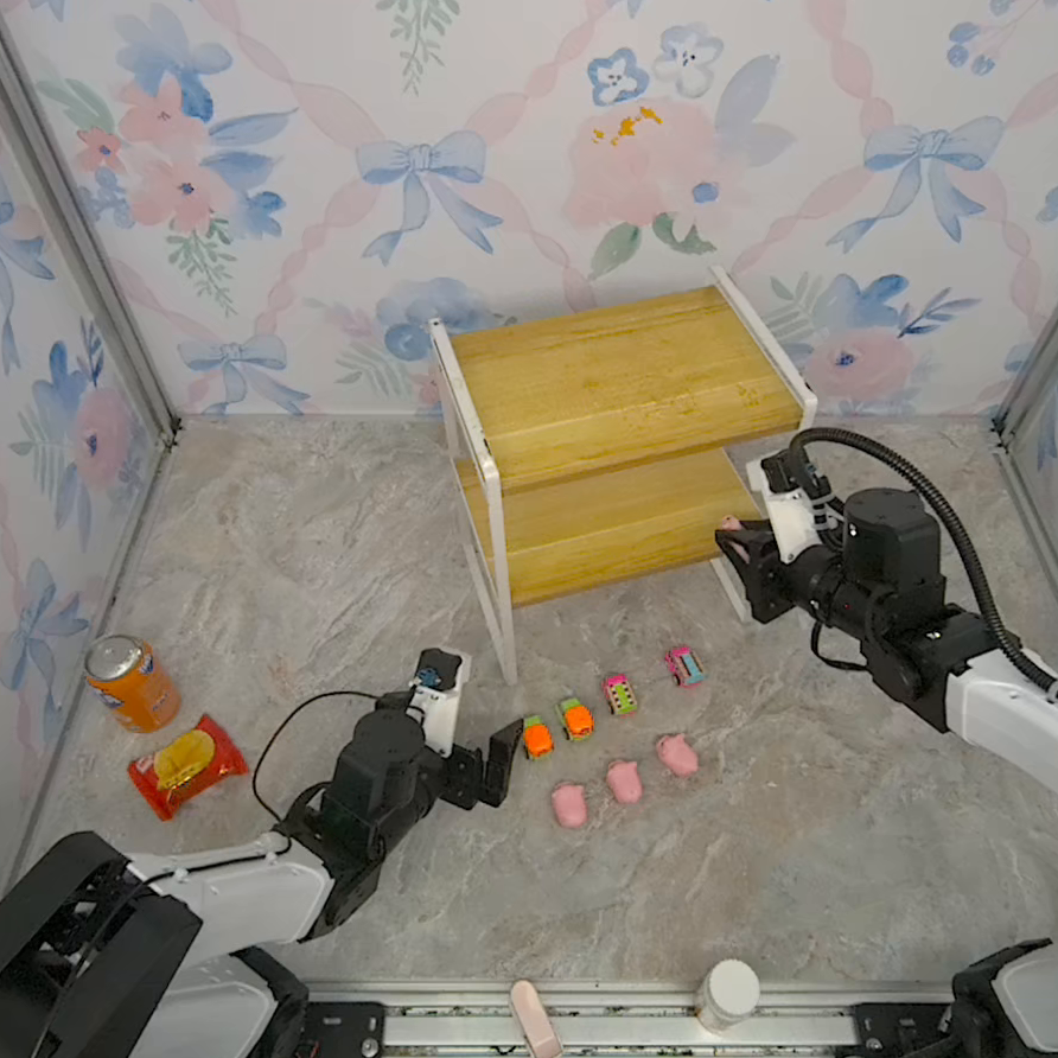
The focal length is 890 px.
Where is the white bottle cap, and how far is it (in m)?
(731, 993), 0.716 m
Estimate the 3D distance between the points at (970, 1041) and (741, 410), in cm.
52.3
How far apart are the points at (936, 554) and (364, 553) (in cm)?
67.2
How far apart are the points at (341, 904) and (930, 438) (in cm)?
96.1
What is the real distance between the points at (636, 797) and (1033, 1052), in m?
0.37
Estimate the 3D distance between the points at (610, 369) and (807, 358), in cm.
47.8
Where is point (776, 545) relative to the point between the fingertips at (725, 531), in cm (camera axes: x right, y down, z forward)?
2.1, 0.9, -10.3
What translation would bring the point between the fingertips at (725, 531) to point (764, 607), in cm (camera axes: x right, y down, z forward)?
1.5, 6.4, -8.8
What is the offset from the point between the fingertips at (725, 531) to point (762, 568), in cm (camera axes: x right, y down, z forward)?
0.8, 2.9, -10.9
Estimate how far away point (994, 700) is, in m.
0.57
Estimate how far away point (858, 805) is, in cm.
89.4
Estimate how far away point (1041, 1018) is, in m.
0.62
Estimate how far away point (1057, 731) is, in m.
0.53
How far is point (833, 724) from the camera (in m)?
0.95
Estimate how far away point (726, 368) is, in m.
0.81
